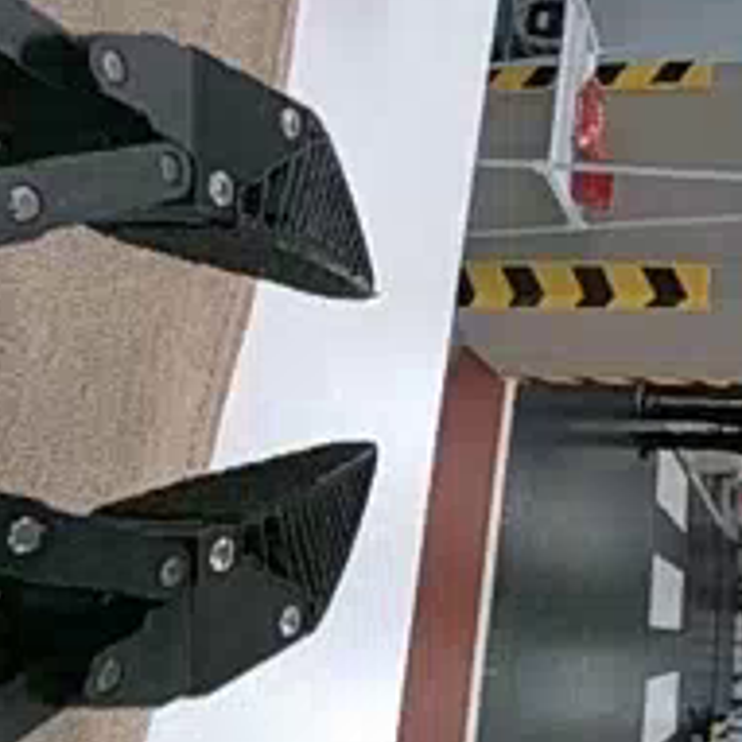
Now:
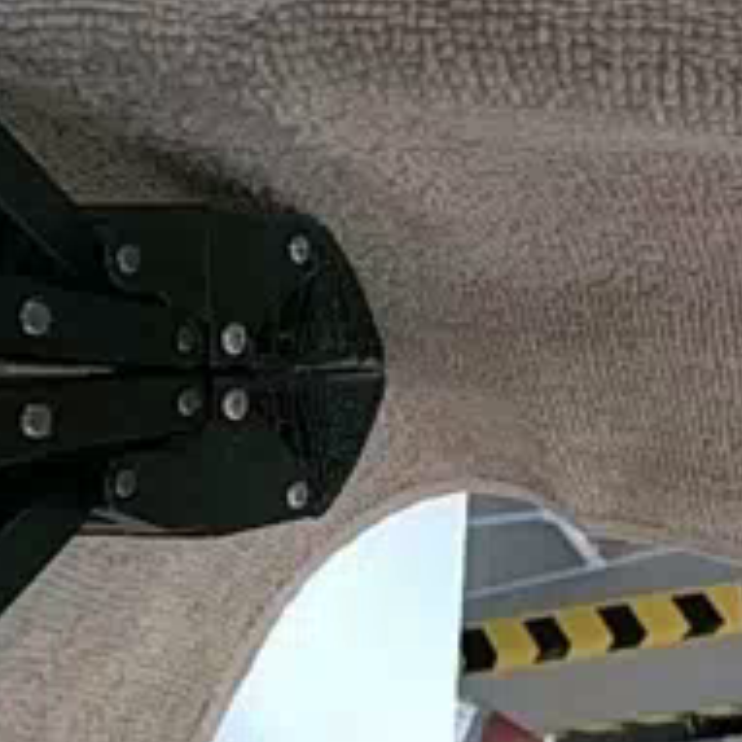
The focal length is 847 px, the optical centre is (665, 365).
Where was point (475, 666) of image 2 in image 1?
[461, 297]
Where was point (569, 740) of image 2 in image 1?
[528, 387]
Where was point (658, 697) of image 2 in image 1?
[619, 354]
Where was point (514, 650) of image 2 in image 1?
[491, 292]
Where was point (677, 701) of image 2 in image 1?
[632, 365]
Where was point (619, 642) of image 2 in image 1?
[588, 300]
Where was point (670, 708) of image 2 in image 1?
[626, 370]
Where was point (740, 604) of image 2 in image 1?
[705, 284]
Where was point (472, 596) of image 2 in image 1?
[457, 236]
